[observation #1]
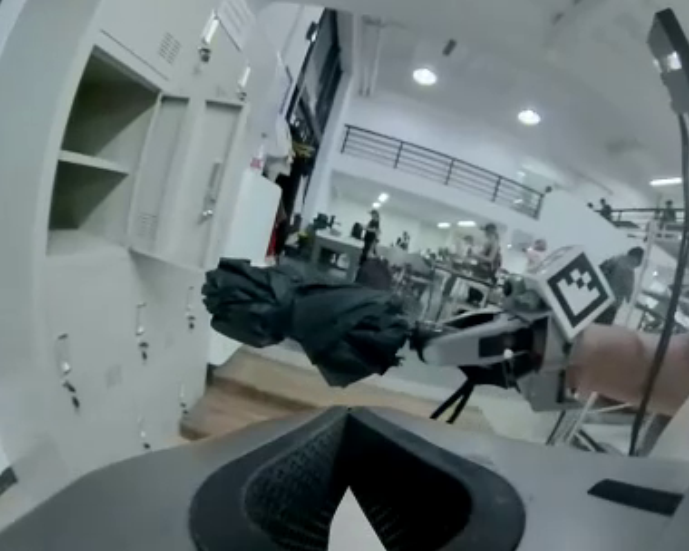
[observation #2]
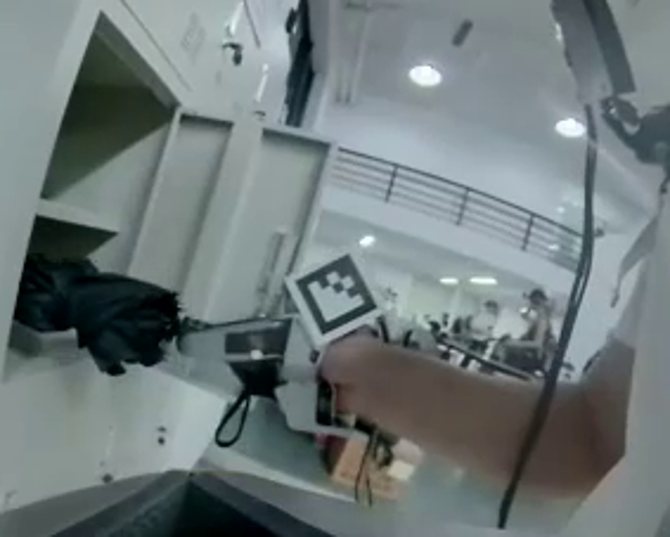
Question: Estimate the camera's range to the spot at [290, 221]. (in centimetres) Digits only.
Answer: 53.1

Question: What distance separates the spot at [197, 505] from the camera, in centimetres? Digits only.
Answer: 8.3

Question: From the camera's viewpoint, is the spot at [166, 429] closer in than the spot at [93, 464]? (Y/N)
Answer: N

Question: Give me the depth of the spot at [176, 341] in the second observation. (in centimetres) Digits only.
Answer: 33.7

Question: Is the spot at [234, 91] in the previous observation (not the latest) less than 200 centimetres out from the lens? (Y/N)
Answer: Y

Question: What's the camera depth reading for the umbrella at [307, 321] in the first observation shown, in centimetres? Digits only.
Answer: 26.5

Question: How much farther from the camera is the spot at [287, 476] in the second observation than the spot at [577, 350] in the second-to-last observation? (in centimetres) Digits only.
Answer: 138.0

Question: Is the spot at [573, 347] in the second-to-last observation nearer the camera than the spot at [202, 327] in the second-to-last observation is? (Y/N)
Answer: Y

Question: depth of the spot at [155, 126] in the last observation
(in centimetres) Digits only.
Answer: 52.2

